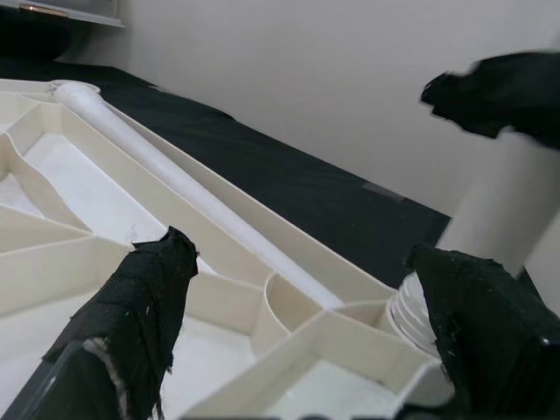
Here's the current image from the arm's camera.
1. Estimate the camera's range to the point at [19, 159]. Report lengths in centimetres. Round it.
27 cm
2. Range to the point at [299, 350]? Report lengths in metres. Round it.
0.18 m
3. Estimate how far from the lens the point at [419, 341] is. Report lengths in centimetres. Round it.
20 cm
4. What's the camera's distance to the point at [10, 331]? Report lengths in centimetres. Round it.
16 cm
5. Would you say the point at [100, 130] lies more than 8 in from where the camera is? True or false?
True
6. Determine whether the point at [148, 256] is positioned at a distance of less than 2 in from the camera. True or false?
False
